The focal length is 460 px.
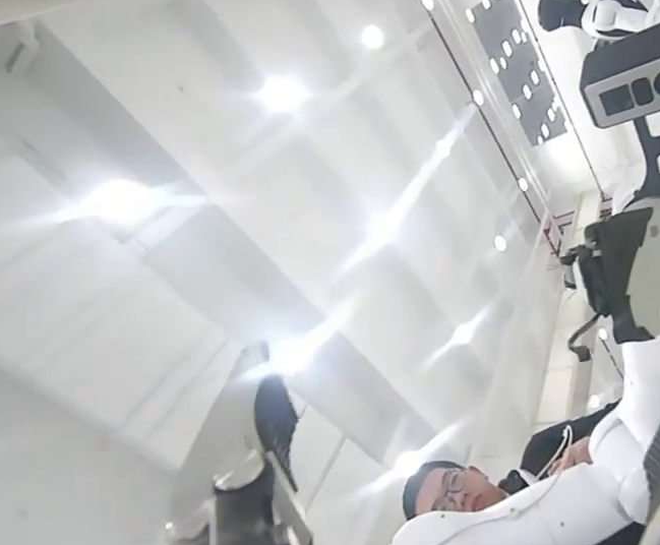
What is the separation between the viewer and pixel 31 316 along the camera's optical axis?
395.3cm

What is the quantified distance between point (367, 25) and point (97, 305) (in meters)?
4.512

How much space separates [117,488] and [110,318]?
125.4 cm

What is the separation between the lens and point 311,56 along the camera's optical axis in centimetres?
564.3

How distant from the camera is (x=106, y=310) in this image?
162.87 inches

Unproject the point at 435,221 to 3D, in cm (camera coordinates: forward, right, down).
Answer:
(599.6, 143.6, -67.4)

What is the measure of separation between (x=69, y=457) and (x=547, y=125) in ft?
23.005

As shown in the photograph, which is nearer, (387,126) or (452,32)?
(387,126)

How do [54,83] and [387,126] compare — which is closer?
[54,83]

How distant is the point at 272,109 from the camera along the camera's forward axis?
5.217 meters

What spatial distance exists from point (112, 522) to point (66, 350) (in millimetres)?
1267

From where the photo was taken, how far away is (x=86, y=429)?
3784 millimetres

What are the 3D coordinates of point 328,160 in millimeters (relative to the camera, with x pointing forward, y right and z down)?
(5384, 73, -1214)

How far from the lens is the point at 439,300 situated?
5613mm

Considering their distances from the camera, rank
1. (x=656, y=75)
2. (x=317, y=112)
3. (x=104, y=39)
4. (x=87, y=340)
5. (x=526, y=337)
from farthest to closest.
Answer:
(x=526, y=337) > (x=317, y=112) > (x=104, y=39) > (x=87, y=340) > (x=656, y=75)

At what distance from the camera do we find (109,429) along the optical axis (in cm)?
389.3

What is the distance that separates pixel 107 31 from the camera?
4.721m

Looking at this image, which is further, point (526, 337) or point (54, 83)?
point (526, 337)

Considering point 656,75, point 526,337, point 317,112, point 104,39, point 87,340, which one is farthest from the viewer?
point 526,337

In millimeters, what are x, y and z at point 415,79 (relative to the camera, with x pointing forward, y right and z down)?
(6374, 1223, -2604)

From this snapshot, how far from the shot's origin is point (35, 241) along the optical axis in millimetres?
4104

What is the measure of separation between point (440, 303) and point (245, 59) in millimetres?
3266

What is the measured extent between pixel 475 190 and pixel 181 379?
451.3 centimetres
